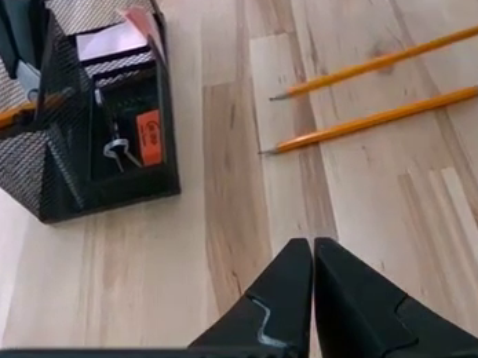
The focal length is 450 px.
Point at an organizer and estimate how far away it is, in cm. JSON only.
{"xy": [42, 159], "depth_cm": 28.1}
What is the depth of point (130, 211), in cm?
32.6
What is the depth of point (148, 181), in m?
0.316
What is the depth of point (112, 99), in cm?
37.5
